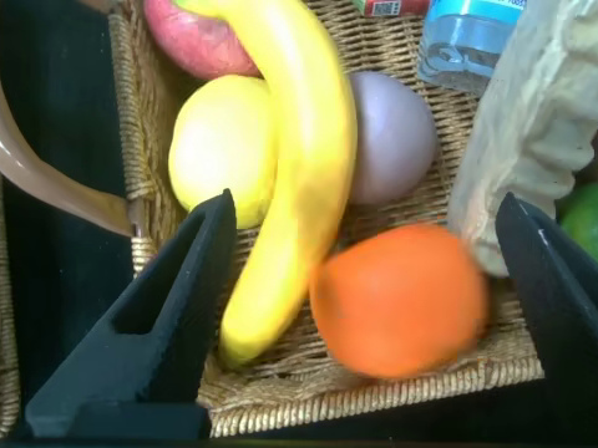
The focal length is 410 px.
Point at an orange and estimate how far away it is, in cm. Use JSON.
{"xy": [400, 290], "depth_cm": 16.5}
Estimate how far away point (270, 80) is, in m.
0.18
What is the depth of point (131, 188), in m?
0.19
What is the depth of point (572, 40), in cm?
13.3
